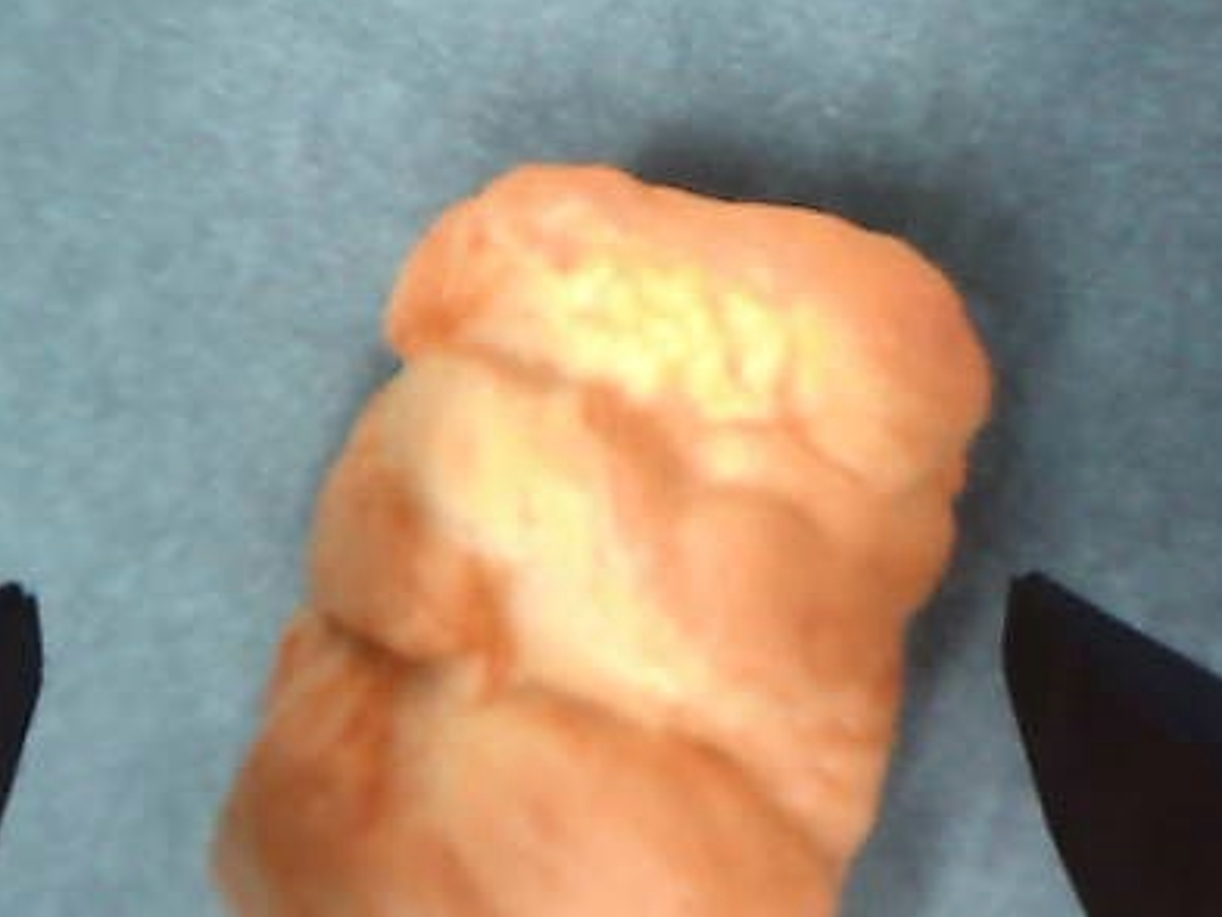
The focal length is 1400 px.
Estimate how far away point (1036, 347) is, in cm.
15.1
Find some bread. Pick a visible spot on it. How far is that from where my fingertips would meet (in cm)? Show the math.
Where the fingertips would meet: pixel (528, 626), depth ≈ 12.3 cm
Bread: pixel (559, 793), depth ≈ 11.2 cm
Forward = object depth - fingertip depth = 11.2 - 12.3 = -1.1 cm
Right of the fingertips ≈ 0.2 cm
Down from the fingertips ≈ 1.1 cm
Distance = √(forward² + right² + down²) = √((-1.1)² + 0.2² + 1.1²) = 1.6 cm
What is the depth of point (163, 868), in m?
0.159
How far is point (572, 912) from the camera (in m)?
0.109
